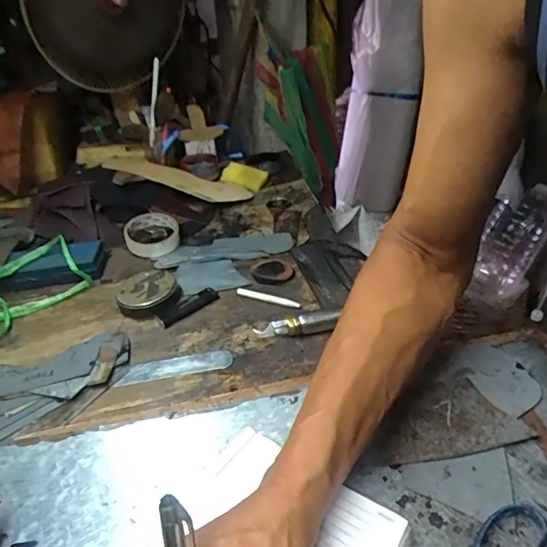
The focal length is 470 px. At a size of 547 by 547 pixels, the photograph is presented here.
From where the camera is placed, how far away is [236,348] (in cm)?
52.0

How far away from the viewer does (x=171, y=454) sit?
388 millimetres

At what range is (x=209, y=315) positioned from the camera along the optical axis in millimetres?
574

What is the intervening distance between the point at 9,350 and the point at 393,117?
167.8cm

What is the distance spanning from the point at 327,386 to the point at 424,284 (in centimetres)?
11.1

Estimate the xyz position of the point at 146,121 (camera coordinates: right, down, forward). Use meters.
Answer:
(-0.266, -0.318, 0.986)

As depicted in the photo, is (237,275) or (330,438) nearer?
(330,438)

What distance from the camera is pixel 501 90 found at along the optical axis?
26.4cm

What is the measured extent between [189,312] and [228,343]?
0.257 feet

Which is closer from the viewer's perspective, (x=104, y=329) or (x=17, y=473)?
(x=17, y=473)

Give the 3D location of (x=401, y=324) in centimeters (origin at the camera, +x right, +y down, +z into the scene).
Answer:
(9.5, 3.8, 35.1)

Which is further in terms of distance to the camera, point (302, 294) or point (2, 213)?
point (2, 213)

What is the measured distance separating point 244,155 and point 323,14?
357 mm

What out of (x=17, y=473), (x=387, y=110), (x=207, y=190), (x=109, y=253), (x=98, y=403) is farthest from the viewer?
(x=387, y=110)

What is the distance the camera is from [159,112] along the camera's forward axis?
37.68 inches

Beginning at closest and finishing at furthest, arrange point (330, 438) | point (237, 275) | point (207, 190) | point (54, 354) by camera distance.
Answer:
point (330, 438), point (54, 354), point (237, 275), point (207, 190)

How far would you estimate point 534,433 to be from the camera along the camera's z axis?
13.93 inches

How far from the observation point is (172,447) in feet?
1.293

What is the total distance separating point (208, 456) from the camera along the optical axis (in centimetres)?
38.4

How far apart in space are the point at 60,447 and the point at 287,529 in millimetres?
237

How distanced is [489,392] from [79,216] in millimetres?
678

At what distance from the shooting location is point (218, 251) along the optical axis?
0.731 metres

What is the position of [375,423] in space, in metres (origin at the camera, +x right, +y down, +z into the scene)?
(0.072, 0.105, 0.330)
